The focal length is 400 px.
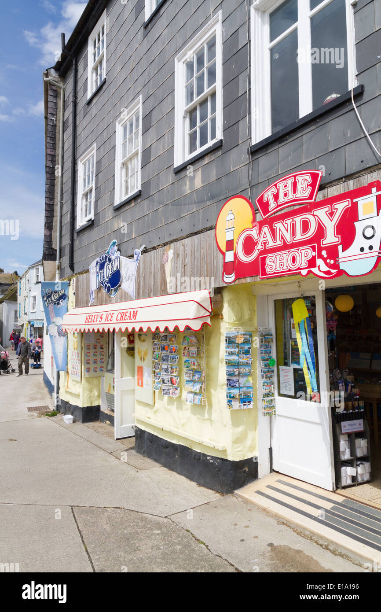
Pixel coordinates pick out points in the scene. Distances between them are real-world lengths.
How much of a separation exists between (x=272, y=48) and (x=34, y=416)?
30.9 feet

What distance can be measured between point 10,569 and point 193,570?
1.53 metres

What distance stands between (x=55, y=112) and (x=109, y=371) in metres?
8.06

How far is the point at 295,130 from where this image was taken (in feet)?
13.5

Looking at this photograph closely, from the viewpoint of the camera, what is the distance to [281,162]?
429 cm

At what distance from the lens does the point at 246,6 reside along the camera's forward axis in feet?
15.9

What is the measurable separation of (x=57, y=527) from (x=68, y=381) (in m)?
6.46

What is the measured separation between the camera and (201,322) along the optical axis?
474cm

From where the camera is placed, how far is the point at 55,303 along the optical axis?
413 inches

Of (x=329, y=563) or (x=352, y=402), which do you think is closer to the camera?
(x=329, y=563)

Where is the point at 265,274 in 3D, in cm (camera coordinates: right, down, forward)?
(77, -32, 411)

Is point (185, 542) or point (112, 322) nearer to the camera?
point (185, 542)

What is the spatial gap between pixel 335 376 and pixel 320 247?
6.20 feet

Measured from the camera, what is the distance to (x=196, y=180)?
18.5 ft

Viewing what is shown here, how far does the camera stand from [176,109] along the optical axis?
20.3ft

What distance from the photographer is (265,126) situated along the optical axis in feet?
15.4

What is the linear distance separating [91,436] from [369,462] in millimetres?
5443

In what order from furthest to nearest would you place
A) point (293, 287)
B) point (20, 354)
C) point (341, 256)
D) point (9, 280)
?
point (9, 280), point (20, 354), point (293, 287), point (341, 256)

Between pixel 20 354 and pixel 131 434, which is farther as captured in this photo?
pixel 20 354

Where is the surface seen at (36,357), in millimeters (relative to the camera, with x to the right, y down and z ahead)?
(-8730, 2927, 22719)

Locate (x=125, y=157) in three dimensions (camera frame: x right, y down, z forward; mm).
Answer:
(-1344, -3055, 8258)

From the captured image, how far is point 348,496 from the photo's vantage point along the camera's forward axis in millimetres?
4301

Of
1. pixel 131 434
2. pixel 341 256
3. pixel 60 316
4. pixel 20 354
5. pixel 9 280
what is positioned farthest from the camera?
pixel 9 280
